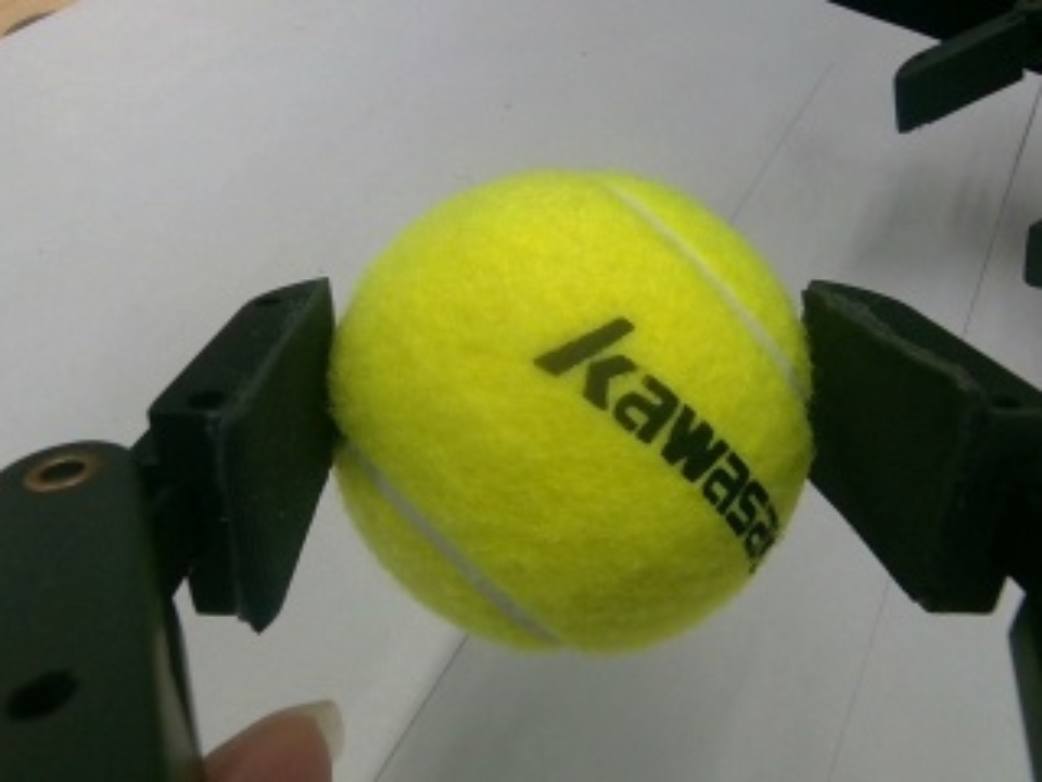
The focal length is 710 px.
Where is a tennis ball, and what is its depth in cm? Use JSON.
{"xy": [571, 353], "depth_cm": 6.7}
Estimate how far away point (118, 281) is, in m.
0.231
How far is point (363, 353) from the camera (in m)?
0.078
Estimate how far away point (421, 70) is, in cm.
31.3
